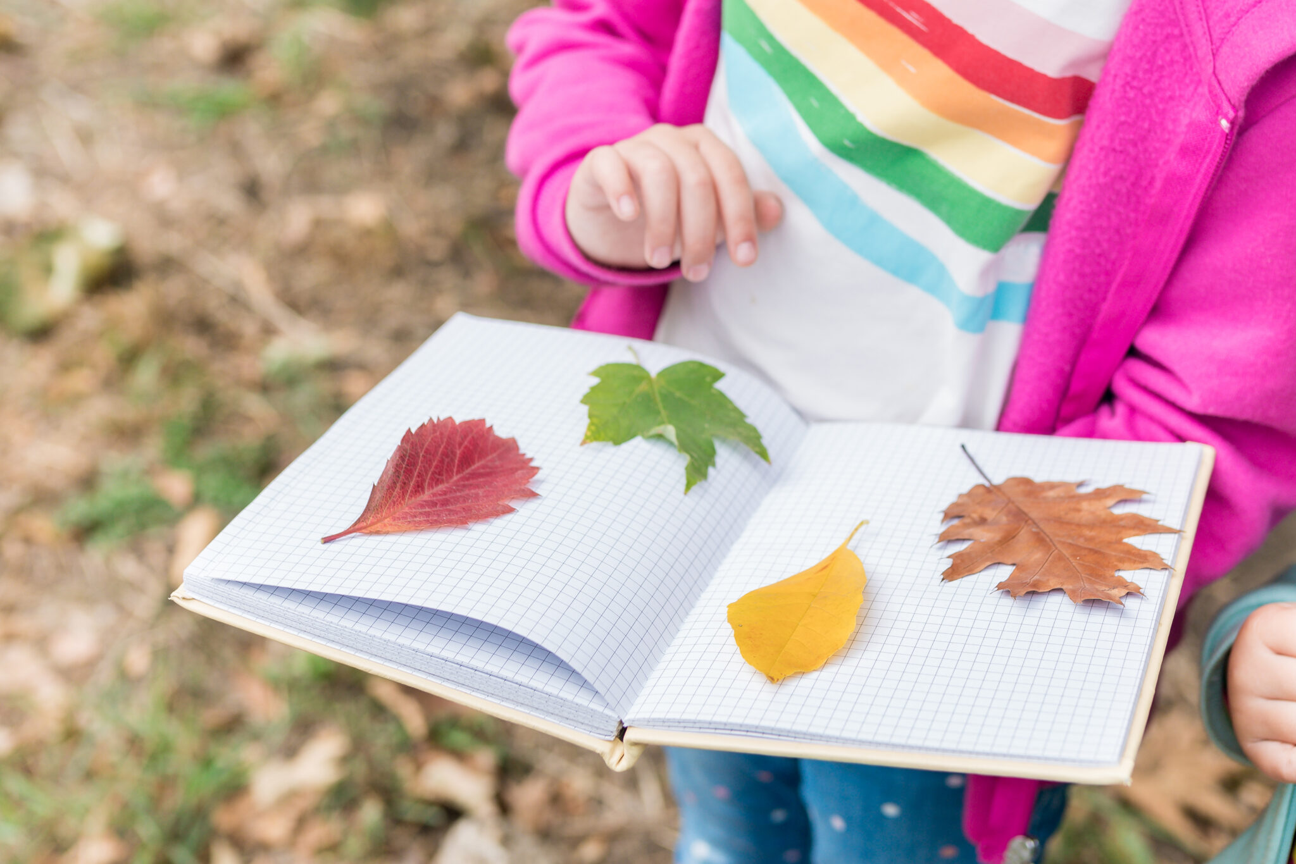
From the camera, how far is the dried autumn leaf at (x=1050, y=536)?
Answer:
0.358 metres
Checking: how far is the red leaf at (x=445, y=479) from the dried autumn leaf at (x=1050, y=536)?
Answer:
0.172 metres
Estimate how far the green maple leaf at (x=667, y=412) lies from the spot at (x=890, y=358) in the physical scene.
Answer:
0.089 metres
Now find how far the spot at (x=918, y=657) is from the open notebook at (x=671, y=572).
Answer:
0.076 metres
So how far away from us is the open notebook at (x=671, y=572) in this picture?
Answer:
0.375 metres
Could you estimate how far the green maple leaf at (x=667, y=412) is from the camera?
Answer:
0.406 metres
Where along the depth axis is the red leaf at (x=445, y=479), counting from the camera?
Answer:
0.379 metres
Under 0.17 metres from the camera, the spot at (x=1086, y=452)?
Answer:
No
